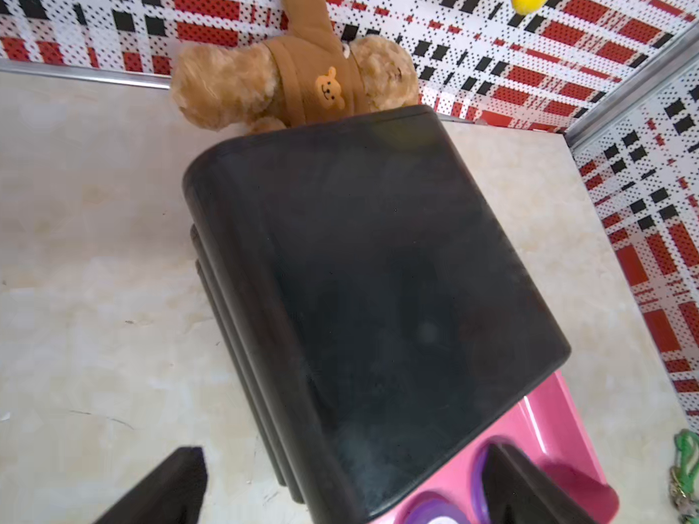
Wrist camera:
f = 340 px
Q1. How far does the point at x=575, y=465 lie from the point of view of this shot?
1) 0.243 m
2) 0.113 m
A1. 1

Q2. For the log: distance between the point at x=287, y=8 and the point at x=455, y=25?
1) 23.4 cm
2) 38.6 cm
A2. 1

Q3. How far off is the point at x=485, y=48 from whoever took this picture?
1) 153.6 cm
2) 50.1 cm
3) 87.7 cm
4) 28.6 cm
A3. 2

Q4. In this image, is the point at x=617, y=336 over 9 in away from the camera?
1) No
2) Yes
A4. 2

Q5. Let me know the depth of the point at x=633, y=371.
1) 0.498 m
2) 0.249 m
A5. 1

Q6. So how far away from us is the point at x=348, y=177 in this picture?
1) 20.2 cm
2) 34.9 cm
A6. 1

